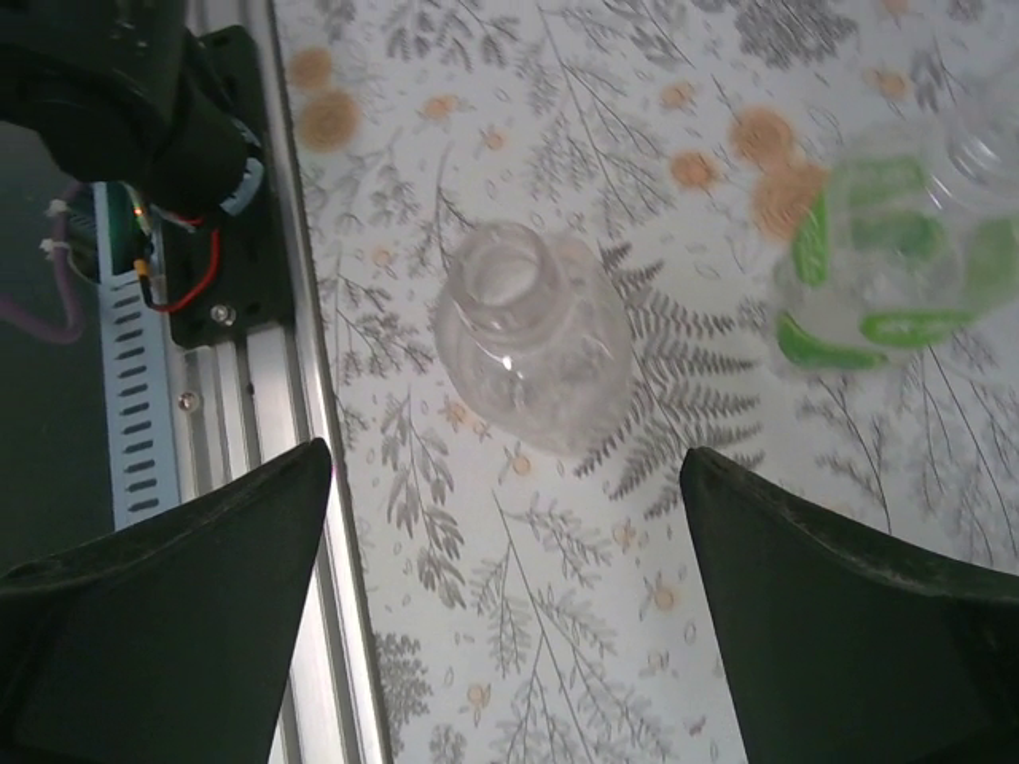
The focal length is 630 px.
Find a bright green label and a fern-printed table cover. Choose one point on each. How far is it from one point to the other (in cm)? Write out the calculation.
Bright green label: pixel (894, 327), depth ≈ 20.7 cm
Fern-printed table cover: pixel (671, 131), depth ≈ 32.8 cm
Difference across the image ≈ 12.1 cm
Depth difference = 32.8 − 20.7 = 12.1 cm
Total distance = √(difference across the image² + depth difference²) = √(12.1² + 12.1²) = 17.1 cm
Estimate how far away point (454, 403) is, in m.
0.32
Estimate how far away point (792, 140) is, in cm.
31.5
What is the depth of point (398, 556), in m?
0.31
